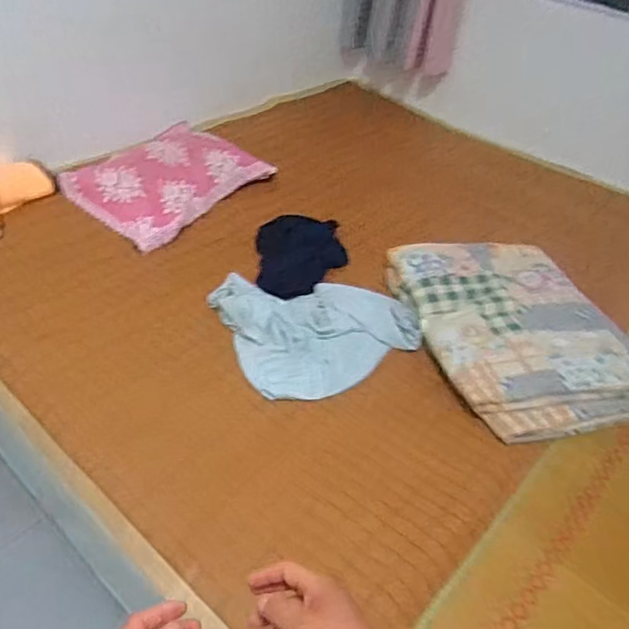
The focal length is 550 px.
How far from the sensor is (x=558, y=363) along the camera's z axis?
1141 mm

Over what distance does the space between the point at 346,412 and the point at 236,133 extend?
148.6 cm

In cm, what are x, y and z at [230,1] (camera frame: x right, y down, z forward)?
(-32.6, -117.8, 216.0)

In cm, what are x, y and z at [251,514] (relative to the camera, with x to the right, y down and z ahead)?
(-10.5, 33.0, 86.9)

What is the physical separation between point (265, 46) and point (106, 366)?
5.567 feet

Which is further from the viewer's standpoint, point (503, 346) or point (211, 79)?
point (211, 79)

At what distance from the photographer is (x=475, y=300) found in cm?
130.4

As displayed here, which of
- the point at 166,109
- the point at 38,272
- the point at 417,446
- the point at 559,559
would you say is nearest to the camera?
the point at 559,559

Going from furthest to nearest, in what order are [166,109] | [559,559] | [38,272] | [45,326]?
[166,109] → [38,272] → [45,326] → [559,559]

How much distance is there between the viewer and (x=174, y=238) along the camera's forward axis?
1.46 m

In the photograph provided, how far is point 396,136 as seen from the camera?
2.19m

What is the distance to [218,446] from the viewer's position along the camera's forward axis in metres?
0.96

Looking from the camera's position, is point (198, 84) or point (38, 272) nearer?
point (38, 272)

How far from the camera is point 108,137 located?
201.4 cm

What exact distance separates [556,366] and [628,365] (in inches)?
6.56

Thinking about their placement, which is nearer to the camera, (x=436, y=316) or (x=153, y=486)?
(x=153, y=486)

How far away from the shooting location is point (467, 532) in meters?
0.87

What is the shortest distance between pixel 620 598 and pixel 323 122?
1.86 metres

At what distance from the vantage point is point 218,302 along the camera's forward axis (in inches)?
47.97

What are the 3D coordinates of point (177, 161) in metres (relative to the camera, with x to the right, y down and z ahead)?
(-0.400, -0.436, 1.596)

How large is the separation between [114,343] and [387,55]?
1.74 m

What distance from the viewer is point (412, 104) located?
230.2 centimetres

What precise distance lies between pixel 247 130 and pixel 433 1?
0.79m
